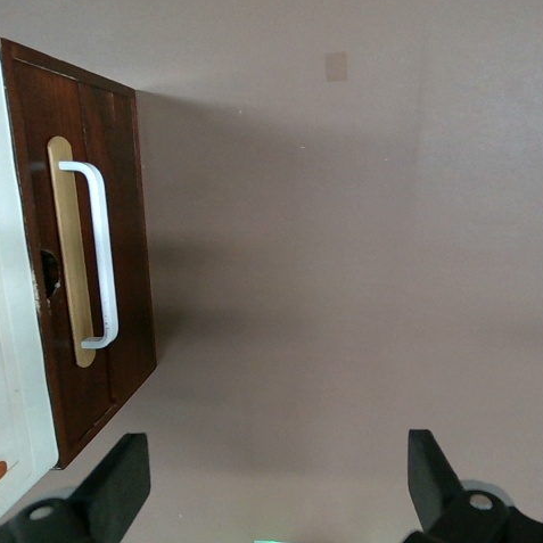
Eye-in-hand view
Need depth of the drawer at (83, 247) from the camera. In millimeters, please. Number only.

399

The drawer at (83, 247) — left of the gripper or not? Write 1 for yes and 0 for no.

1

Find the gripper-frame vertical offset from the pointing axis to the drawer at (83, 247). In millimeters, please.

up 38

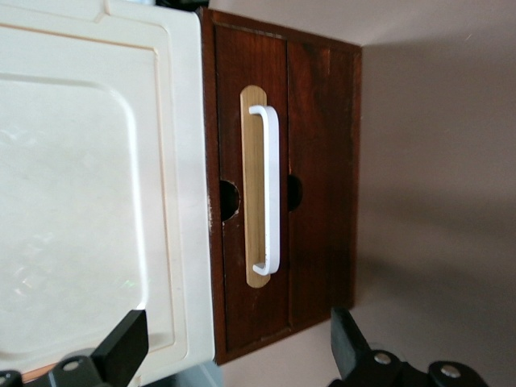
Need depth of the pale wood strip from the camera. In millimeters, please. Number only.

317

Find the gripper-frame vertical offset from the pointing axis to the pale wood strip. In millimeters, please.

up 37

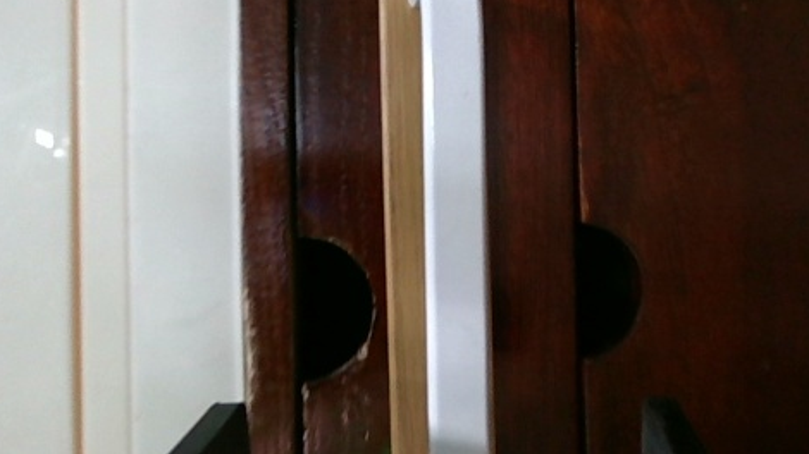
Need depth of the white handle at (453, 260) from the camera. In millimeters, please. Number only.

159

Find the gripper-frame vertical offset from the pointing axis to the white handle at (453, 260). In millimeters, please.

up 30

